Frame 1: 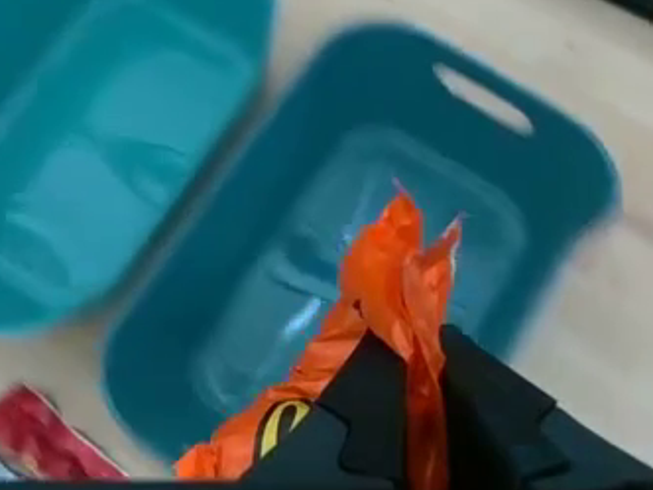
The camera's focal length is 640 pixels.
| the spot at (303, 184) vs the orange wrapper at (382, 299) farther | spot at (303, 184) |
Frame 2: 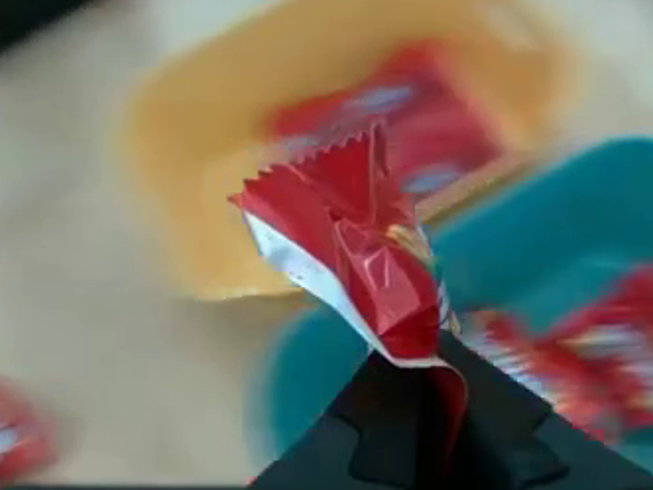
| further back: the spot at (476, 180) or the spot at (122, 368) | spot at (122, 368) |
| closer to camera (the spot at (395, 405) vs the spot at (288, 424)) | spot at (395, 405) |
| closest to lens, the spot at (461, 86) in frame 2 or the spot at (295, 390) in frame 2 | spot at (295, 390) in frame 2 |
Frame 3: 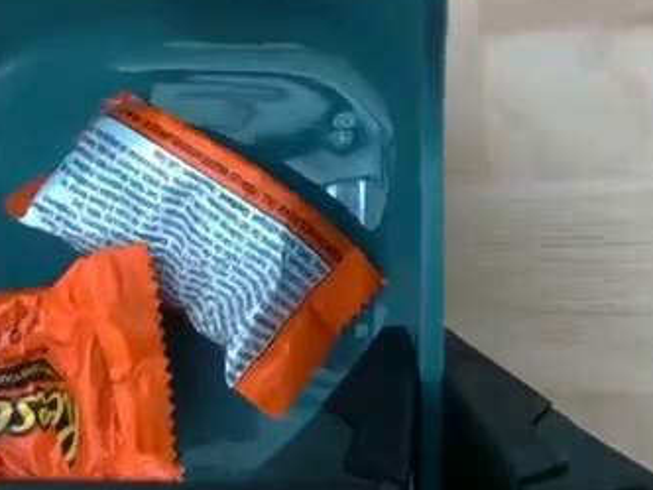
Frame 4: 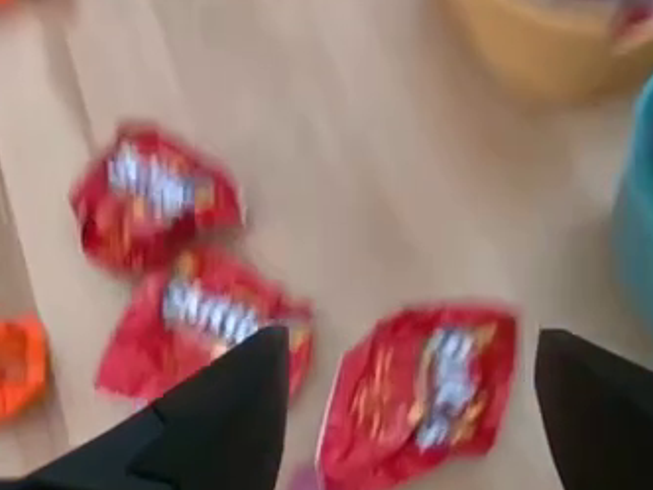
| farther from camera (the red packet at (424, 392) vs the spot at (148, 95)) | spot at (148, 95) |
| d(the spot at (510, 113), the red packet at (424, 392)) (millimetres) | 129 |
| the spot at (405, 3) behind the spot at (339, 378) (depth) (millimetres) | 61 |
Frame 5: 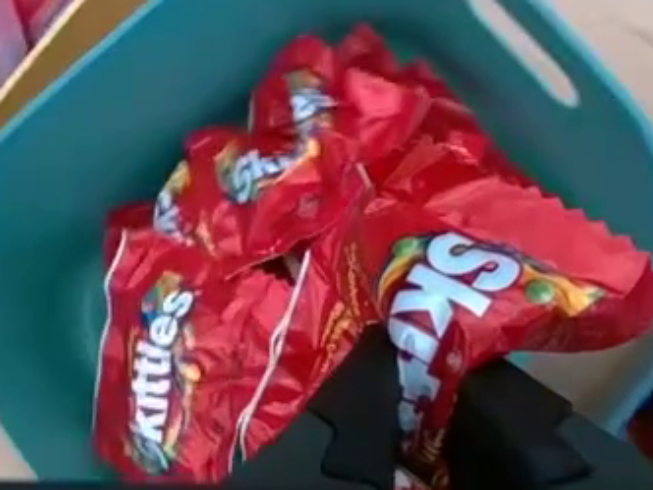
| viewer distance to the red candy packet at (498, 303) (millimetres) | 91 |
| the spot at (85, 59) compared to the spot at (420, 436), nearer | spot at (420, 436) |
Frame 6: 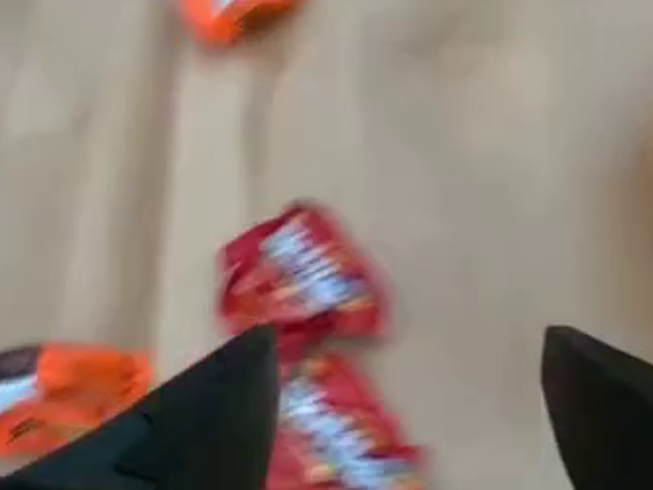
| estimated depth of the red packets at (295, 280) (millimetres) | 256 |
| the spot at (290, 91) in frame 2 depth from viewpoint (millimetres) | 372 |
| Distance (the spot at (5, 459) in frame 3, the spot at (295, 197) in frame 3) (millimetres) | 85 |
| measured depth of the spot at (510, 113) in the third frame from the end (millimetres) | 277 |
